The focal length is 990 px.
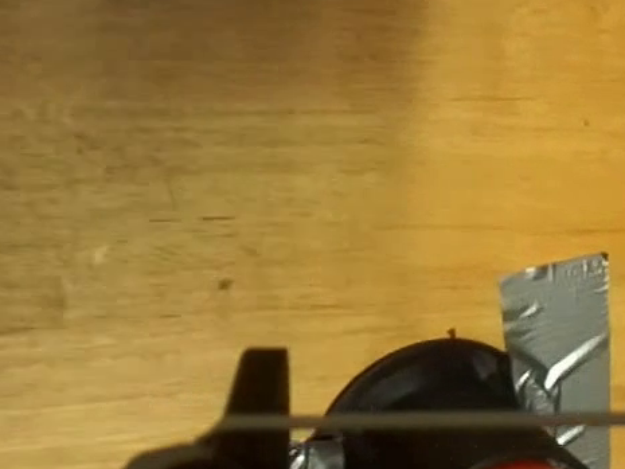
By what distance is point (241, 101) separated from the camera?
33.6 centimetres

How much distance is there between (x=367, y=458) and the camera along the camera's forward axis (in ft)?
1.19

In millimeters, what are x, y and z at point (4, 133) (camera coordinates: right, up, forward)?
(-97, 32, 318)

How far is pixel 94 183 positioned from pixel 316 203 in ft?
0.25

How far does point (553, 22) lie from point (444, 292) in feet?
0.36

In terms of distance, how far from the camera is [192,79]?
12.99 inches

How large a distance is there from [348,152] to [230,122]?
0.145 ft

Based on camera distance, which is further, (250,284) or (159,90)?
(250,284)

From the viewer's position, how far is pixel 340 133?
1.145 feet

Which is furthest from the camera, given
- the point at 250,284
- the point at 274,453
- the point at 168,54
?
the point at 250,284

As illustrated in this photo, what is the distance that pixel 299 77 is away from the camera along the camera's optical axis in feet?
1.11

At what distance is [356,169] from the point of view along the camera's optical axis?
13.96 inches

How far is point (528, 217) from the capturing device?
0.38 metres

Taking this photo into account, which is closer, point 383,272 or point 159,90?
point 159,90

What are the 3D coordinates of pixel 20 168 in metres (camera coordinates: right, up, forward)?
(-0.093, 0.021, 0.322)

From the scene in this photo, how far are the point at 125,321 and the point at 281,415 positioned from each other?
21.7 centimetres

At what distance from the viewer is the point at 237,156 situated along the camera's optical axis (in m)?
0.34

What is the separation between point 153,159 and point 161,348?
0.222 feet

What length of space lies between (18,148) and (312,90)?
0.324 ft

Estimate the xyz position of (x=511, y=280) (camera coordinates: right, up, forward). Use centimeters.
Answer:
(7.9, -1.8, 38.6)

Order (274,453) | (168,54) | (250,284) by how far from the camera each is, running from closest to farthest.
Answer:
(274,453) → (168,54) → (250,284)

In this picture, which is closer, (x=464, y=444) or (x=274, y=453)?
(x=274, y=453)

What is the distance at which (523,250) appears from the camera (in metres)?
0.38
